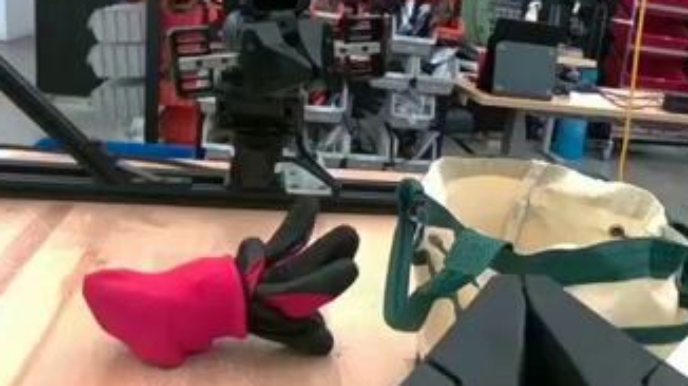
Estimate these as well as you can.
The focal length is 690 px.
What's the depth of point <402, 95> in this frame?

228cm

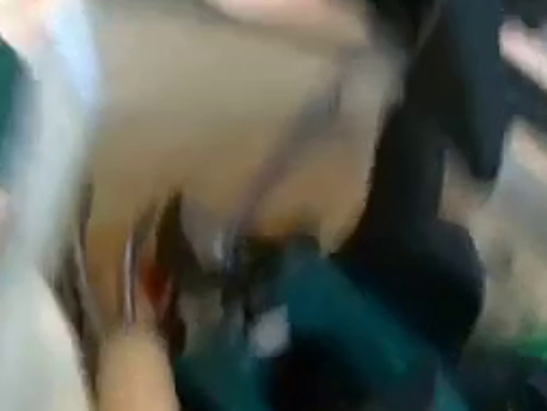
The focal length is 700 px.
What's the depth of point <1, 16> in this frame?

35cm

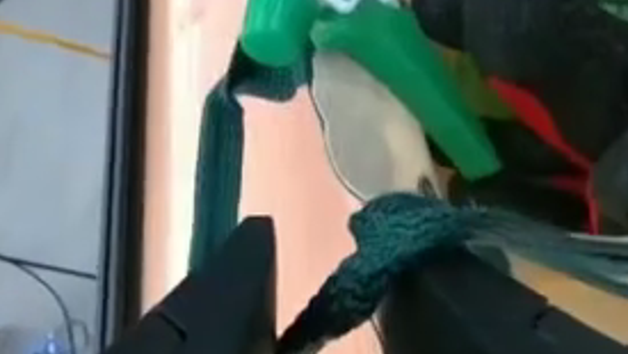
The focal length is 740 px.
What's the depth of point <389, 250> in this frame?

9cm

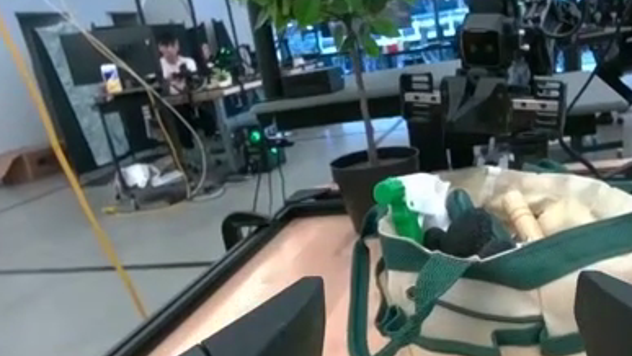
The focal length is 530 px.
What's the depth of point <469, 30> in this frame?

54cm

